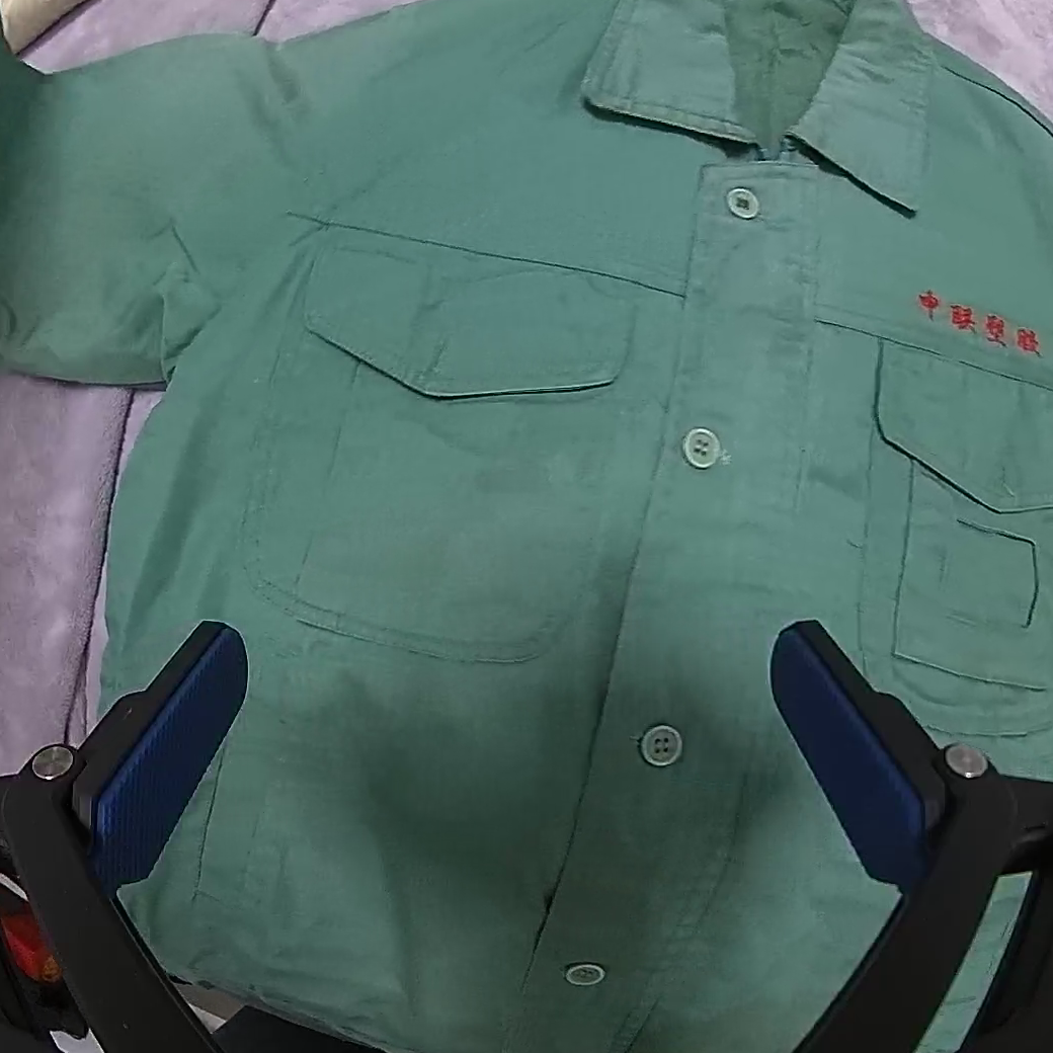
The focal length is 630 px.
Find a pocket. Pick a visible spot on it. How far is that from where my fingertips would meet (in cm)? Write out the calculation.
Where the fingertips would meet: at (510, 624), depth ≈ 12.9 cm
Pocket: at (434, 502), depth ≈ 23.3 cm
Forward = object depth - fingertip depth = 23.3 - 12.9 = 10.4 cm
Right of the fingertips ≈ -2.7 cm
Down from the fingertips ≈ -1.8 cm
Straight-line distance = √(forward² + right² + down²) = √(10.4² + (-2.7)² + (-1.8)²) = 10.9 cm
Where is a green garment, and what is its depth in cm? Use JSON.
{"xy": [586, 333], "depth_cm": 24.1}
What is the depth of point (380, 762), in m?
0.210
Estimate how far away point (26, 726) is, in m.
0.233
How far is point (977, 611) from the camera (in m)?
0.200
